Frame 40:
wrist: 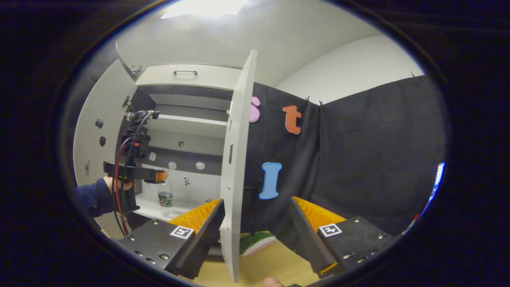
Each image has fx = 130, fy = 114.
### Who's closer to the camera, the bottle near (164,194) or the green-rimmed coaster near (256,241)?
The bottle

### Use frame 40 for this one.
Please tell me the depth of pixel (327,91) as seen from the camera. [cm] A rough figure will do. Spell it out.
One hundred fifteen centimetres

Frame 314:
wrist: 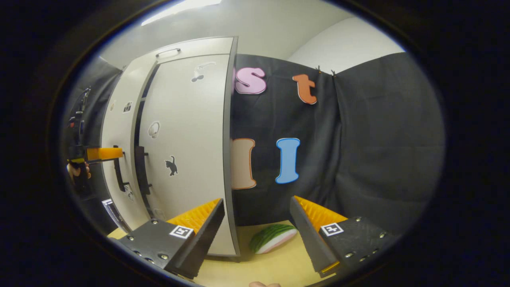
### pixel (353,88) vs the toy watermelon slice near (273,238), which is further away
Pixel (353,88)

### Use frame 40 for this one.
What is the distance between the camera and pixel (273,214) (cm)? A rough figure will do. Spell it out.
Eighty-seven centimetres

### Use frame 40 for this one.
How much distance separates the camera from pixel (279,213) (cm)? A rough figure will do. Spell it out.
Eighty-nine centimetres

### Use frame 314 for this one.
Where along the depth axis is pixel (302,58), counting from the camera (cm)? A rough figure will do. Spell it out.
One hundred thirty-one centimetres

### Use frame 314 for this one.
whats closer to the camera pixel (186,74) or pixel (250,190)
Pixel (186,74)

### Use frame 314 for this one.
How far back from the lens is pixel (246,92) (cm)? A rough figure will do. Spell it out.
Sixty-nine centimetres

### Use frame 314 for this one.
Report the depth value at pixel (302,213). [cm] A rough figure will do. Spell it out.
Ten centimetres

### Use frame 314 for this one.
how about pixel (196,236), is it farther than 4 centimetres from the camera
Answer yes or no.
Yes

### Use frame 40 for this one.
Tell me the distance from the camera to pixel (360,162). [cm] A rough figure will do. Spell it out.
Sixty-seven centimetres

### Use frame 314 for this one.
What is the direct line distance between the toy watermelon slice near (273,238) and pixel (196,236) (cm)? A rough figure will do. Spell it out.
Sixty-one centimetres

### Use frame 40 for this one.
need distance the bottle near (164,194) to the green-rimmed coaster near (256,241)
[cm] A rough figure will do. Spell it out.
Fifty-nine centimetres

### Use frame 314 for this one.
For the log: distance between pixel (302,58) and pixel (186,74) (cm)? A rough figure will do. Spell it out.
One hundred seventy-seven centimetres

